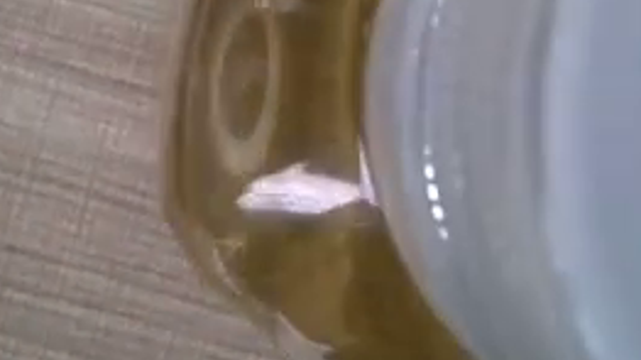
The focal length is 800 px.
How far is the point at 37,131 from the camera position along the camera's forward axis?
0.644 ft

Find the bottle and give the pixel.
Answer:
[314,135]

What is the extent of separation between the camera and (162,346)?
0.209m

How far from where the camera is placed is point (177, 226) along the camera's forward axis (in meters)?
0.203

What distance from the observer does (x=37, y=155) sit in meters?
0.197

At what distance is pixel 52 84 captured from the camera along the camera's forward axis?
19.6 centimetres
